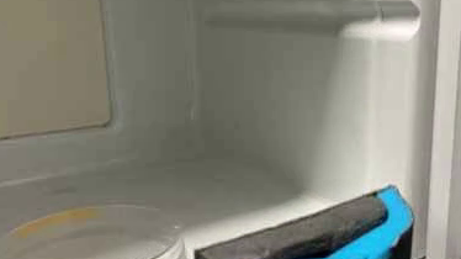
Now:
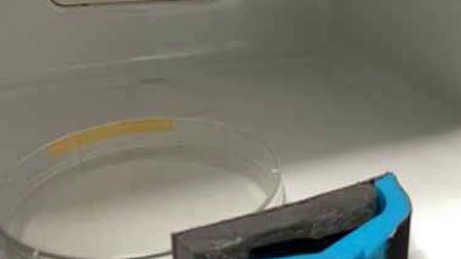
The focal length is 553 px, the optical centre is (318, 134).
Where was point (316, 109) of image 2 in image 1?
[197, 195]
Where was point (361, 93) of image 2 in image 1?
[229, 182]
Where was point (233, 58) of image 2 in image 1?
[128, 168]
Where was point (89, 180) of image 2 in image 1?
[43, 253]
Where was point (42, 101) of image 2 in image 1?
out of view
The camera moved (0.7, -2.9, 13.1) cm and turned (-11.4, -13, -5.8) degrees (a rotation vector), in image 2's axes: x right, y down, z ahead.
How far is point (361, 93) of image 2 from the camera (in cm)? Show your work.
Same point in image 1: (229, 182)
Lens distortion: small
Corrected for the turn = (229, 182) rotated by (11.4, 13, 5.8) degrees = (357, 69)
Disparity in y = 69 - 93 = -24 px
Pixels from centre = 69 - 134 = -65 px
Depth = (focal length · move down - pixels from centre · move ahead) / disparity = (553 · (-2.9) - (-65) · 13.1) / (-24) = (-1603.7 - (-851.5)) / (-24) = -752.2 / (-24) = 31.3 cm
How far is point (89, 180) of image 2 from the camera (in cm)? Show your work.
Same point in image 1: (43, 253)
Lens distortion: small
Corrected for the turn = (43, 253) rotated by (11.4, 13, 5.8) degrees = (185, 116)
Disparity in x = 185 - 89 = 96 px
Pixels from centre = 185 - 318 = -133 px
Depth = (focal length · move right - pixels from centre · move ahead) / disparity = (553 · 0.7 - (-133) · 13.1) / 96 = (387.1 - (-1742.3)) / 96 = 2129.4 / 96 = 22.2 cm
